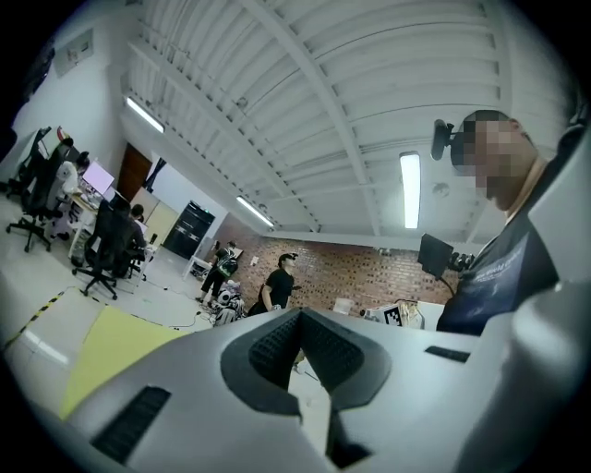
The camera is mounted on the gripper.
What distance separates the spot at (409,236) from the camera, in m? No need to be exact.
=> 2.3 m
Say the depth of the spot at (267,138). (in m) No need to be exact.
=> 1.8 m
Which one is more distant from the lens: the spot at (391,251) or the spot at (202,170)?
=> the spot at (202,170)
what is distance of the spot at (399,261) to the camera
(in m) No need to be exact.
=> 2.1 m
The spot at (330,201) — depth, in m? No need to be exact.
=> 2.7 m
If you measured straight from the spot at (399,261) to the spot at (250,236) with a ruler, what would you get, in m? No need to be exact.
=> 5.0 m
